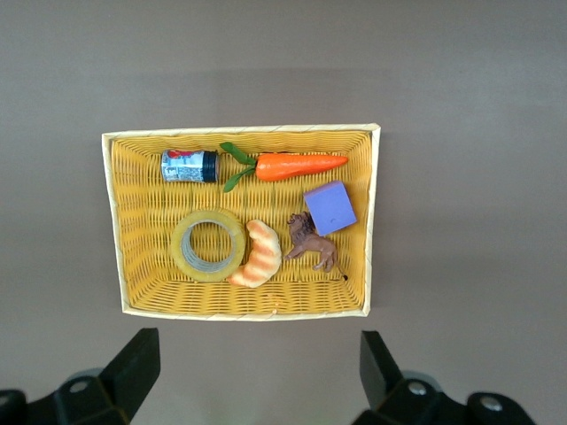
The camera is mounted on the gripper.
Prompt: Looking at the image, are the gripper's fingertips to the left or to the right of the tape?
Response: right

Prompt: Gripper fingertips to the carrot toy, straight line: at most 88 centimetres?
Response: yes

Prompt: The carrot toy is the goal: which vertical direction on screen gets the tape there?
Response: up

